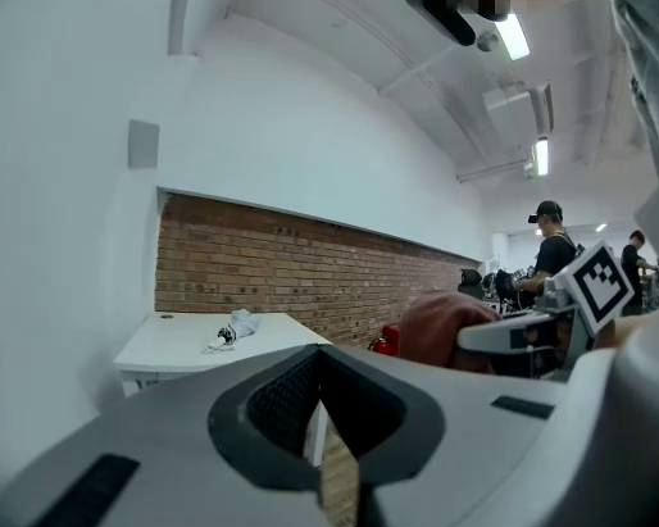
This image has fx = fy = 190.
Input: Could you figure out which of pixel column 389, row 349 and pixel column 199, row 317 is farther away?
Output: pixel column 389, row 349
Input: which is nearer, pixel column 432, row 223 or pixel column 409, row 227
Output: pixel column 409, row 227
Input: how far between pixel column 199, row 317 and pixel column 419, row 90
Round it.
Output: 3.3 m
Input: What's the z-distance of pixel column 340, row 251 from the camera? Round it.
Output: 1.6 m
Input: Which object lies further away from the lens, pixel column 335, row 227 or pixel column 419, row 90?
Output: pixel column 419, row 90
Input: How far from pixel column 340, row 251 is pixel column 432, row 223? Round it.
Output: 1.6 m
